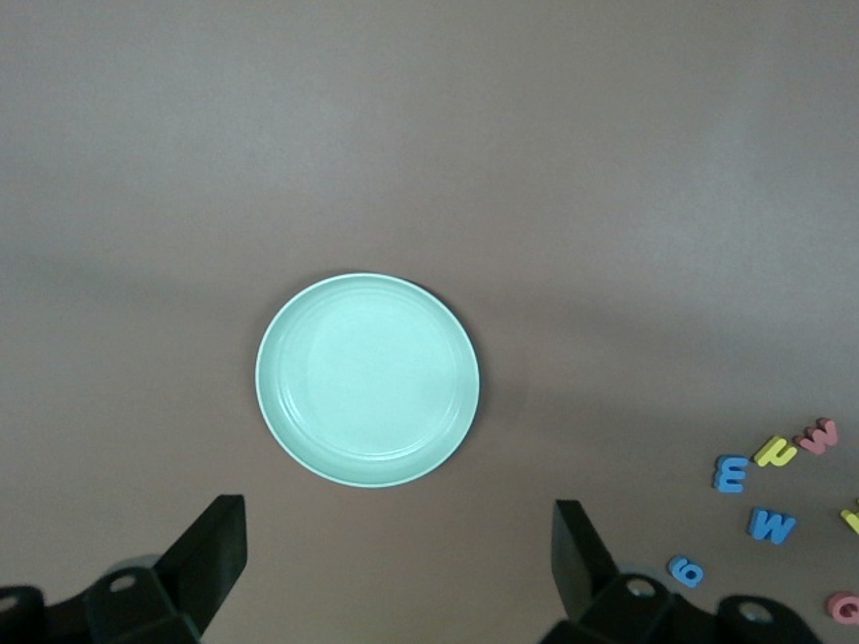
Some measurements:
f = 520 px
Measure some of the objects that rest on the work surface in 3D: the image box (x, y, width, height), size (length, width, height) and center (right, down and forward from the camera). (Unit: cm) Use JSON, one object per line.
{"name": "turquoise plate", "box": [256, 274, 223, 213], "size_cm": [19.3, 19.1, 2.1], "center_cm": [-5.6, 5.4, 47.7]}

